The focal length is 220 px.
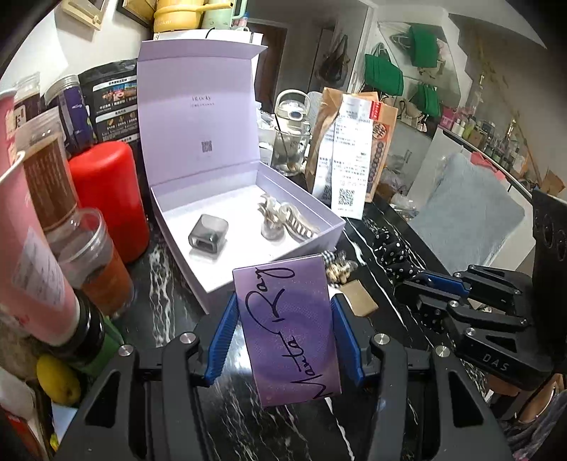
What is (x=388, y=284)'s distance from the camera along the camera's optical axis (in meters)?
0.311

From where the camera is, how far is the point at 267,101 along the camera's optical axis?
3368 millimetres

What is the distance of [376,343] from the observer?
0.235ft

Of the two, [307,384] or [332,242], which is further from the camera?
[332,242]

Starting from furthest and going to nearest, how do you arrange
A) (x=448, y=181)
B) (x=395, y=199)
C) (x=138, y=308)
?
(x=395, y=199)
(x=448, y=181)
(x=138, y=308)

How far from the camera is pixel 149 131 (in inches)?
10.21

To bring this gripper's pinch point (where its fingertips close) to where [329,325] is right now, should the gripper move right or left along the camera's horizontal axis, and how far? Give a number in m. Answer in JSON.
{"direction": "right", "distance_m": 0.026}

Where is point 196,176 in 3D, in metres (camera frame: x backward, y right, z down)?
(-0.343, -0.148, -0.109)

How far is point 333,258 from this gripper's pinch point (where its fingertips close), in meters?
0.162

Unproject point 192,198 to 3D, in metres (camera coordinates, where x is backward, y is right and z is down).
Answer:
(-0.362, -0.162, -0.074)

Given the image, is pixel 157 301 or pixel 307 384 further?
pixel 157 301

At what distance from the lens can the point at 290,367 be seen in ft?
0.341

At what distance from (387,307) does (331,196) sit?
0.239 metres

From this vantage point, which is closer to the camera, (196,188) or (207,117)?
(207,117)

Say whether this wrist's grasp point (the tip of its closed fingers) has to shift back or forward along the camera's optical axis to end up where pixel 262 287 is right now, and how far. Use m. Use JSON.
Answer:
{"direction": "back", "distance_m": 0.019}

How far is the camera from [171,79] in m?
0.246

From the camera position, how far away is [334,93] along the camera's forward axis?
1.113 ft

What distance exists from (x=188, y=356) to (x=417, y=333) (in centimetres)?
30.8

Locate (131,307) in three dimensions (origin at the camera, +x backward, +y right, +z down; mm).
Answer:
(-209, -184, 82)

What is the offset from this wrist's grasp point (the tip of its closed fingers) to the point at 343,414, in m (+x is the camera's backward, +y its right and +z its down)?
(-0.036, 0.064, 0.146)

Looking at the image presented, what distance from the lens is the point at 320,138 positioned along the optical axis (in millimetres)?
379

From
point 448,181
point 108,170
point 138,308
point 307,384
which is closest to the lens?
point 307,384

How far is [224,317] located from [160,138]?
0.315 meters

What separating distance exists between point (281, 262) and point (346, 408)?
187mm

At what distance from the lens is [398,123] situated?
6.244ft

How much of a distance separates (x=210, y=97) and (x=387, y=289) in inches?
16.95

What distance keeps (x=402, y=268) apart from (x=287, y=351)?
10.1 centimetres
